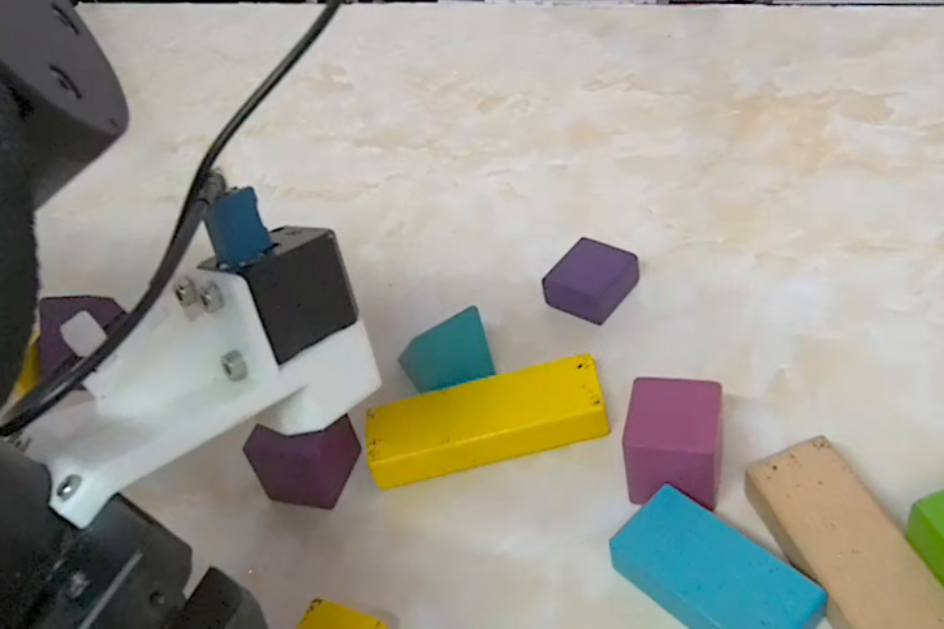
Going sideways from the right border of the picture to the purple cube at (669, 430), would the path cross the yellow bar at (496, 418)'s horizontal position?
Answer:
no
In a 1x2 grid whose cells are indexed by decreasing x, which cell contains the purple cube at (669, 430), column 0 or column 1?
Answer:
column 0
